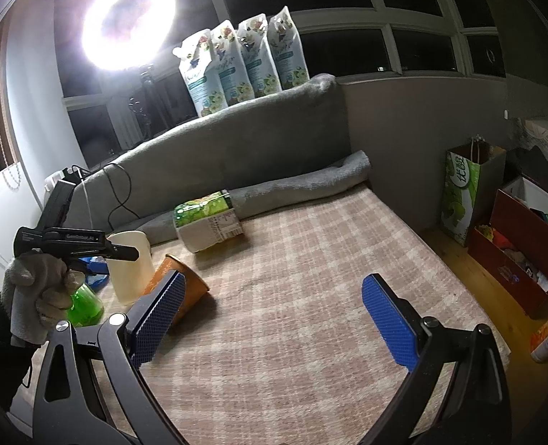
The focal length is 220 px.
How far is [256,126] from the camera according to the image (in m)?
0.369

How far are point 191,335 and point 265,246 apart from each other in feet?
0.539

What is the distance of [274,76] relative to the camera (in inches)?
16.42

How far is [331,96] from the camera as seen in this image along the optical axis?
345mm

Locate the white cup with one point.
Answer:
[130,265]

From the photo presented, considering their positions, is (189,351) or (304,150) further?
(304,150)

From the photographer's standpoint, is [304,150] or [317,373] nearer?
[317,373]

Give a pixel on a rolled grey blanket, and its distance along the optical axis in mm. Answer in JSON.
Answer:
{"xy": [306, 189], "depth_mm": 369}

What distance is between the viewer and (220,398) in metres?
0.150

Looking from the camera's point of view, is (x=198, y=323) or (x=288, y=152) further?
(x=288, y=152)

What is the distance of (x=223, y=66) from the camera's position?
0.402m

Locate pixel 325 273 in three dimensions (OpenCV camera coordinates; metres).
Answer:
(0.060, 0.060, 0.250)

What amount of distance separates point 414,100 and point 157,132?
1.930ft

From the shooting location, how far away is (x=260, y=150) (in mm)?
392

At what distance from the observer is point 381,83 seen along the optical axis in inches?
13.23

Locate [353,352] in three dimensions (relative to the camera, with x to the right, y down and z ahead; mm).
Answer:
(69, 114, 160)

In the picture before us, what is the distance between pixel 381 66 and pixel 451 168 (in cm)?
94.2

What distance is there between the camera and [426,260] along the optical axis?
20.3cm

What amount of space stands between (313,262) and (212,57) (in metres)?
0.459
